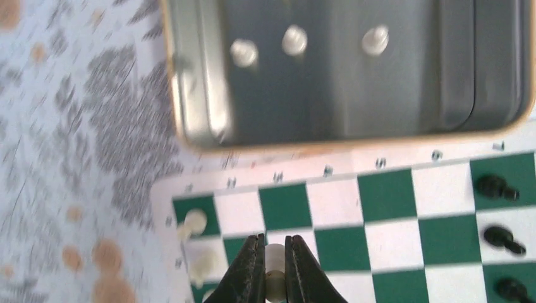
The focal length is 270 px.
Hey, how wide's the pawn at (492, 186), in cm? Answer in JSON. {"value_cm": 1.5}
Please tell me the depth of the pawn at (492, 186) as seen from the camera. (in cm) Answer in JSON. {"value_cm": 17.8}
